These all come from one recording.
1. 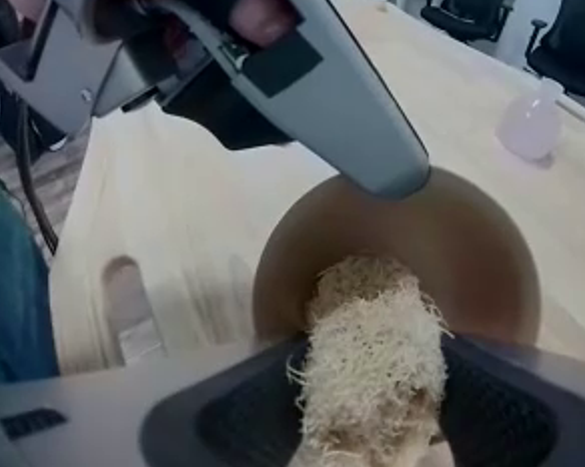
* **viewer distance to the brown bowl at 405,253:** 0.110 m
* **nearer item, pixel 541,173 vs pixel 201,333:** pixel 201,333
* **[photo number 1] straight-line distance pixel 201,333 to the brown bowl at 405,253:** 0.155 m
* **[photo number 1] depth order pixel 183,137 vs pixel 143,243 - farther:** pixel 183,137
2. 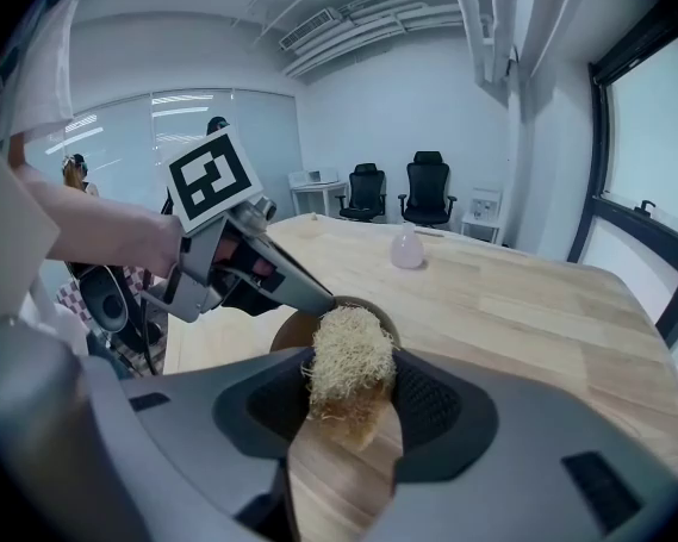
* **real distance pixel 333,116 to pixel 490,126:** 2.274 m
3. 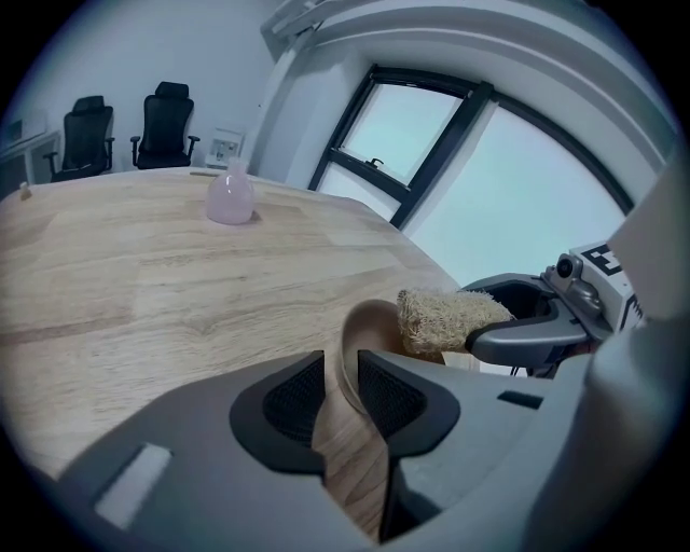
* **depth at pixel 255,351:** 0.119 m
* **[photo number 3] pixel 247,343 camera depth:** 0.119 m
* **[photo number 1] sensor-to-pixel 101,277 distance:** 0.238 m
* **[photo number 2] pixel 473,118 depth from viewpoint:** 1.306 m
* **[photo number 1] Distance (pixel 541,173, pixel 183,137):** 0.420 m
